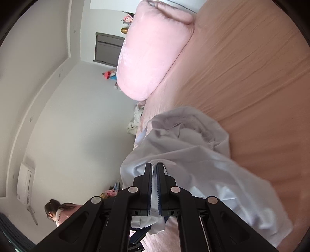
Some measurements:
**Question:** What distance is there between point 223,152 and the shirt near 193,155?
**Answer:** 1.7 inches.

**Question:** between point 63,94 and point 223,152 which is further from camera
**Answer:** Point 63,94.

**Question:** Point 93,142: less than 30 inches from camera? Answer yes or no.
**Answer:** No.

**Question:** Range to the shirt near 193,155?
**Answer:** 5.0 inches.

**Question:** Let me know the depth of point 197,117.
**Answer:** 7.5 inches.

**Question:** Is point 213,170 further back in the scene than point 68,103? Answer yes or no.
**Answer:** No.

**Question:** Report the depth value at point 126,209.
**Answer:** 2.2 inches.

